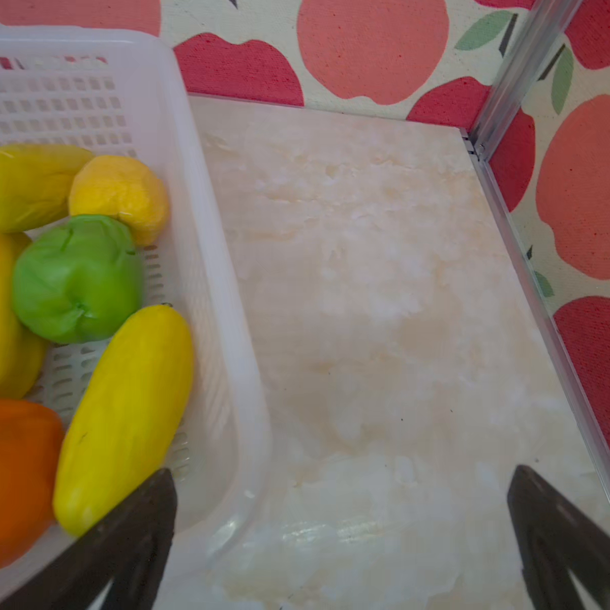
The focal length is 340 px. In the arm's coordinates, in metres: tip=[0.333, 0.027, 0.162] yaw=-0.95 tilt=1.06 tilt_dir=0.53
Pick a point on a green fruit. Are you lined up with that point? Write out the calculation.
Green fruit: pixel (77, 297)
Where the gripper would land if lowered vertically: (296, 513)
Error right in the image: about -0.142 m
Error up in the image: about 0.102 m
Image right, in the arm's axes = (cos(yaw), sin(yaw)) = (cos(-0.95), sin(-0.95)) = (0.582, -0.813)
Image up, in the arm's axes = (-sin(yaw), cos(yaw)) = (0.813, 0.582)
Move = error right * image right + error up * image up = -0.142 * (0.582, -0.813) + 0.102 * (0.813, 0.582) = (0.000, 0.175) m
New position = tip + move = (0.333, 0.027) + (0.000, 0.175) = (0.333, 0.202) m
Length of the move = sqrt(0.000^2 + 0.175^2) = 0.175 m
Lined up (within 0.02 m)? 0.175 >= 0.02, so no
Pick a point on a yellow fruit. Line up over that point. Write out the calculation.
Yellow fruit: pixel (117, 189)
Where the gripper would land if lowered vertically: (296, 513)
Error right in the image: about -0.146 m
Error up in the image: about 0.186 m
Image right, in the arm's axes = (cos(yaw), sin(yaw)) = (cos(-0.95), sin(-0.95)) = (0.582, -0.813)
Image up, in the arm's axes = (-sin(yaw), cos(yaw)) = (0.813, 0.582)
Move = error right * image right + error up * image up = -0.146 * (0.582, -0.813) + 0.186 * (0.813, 0.582) = (0.066, 0.227) m
New position = tip + move = (0.333, 0.027) + (0.066, 0.227) = (0.399, 0.254) m
Length of the move = sqrt(0.066^2 + 0.227^2) = 0.236 m
Lined up before the move (within 0.02 m)? 0.236 >= 0.02, so no
